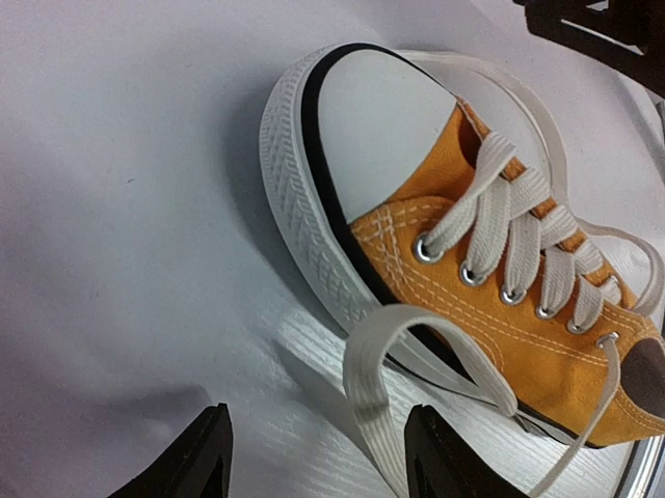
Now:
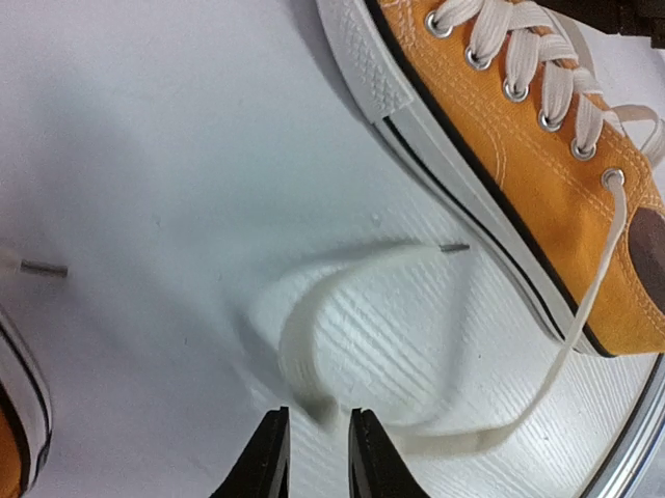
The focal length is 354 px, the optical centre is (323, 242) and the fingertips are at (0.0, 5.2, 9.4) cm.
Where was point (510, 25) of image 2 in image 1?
[510, 220]
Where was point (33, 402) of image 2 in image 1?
out of view
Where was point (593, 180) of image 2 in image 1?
[588, 345]
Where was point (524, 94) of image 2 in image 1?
[522, 295]
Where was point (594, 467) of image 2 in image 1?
out of view
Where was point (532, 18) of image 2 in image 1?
[533, 196]
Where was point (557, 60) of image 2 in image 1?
[558, 244]
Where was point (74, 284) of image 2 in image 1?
out of view
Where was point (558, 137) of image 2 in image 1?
[555, 321]
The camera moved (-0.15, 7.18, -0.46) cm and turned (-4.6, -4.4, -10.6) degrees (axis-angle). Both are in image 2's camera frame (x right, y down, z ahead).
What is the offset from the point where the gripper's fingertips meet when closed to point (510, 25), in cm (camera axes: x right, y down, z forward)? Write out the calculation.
In image 1: (510, 220)
Lens distortion: too large to triangulate
Estimated depth ≈ 9.6 cm
Right of the camera ≈ 6.5 cm
Down from the camera ≈ -7.6 cm
Offset = (right, down, depth) − fingertips = (6.5, -7.6, 9.6) − (0.0, 5.2, 9.4) = (6.5, -12.8, 0.2) cm
Is that point where the fingertips would close? no
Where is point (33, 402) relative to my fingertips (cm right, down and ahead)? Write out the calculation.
In image 1: out of view, so can't triangulate
Estimated depth ≈ 8.1 cm
Right of the camera ≈ -9.6 cm
Down from the camera ≈ 5.3 cm
Offset = (right, down, depth) − fingertips = (-9.6, 5.3, 8.1) − (0.0, 5.2, 9.4) = (-9.6, 0.1, -1.3) cm
Is that point where the fingertips would close? no
